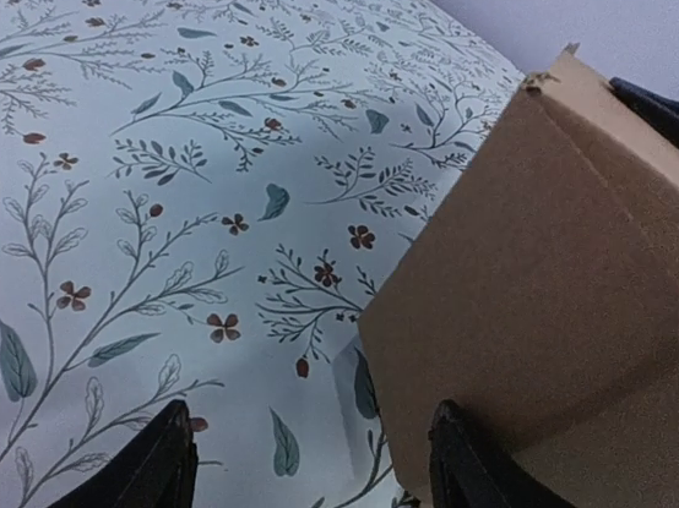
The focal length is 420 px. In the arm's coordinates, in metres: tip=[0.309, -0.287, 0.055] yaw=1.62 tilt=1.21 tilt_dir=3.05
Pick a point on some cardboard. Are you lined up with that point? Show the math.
Cardboard: at (537, 309)
Where the gripper would land if lowered straight down: (255, 457)
Offset right in the image ≈ 0.036 m
Offset up in the image ≈ 0.015 m
Image right, in the arm's axes = (cos(yaw), sin(yaw)) = (cos(1.62), sin(1.62)) = (-0.049, 0.999)
Image up, in the arm's axes = (-sin(yaw), cos(yaw)) = (-0.999, -0.049)
Move = offset right · image right + offset up · image up = 0.036 · (-0.049, 0.999) + 0.015 · (-0.999, -0.049) = (-0.017, 0.035) m
New position = tip + move = (0.309, -0.287) + (-0.017, 0.035) = (0.292, -0.252) m
Length of the move = √((-0.017)² + 0.035²) = 0.039 m
Lined up (within 0.02 m)? 0.039 ≥ 0.02, so no
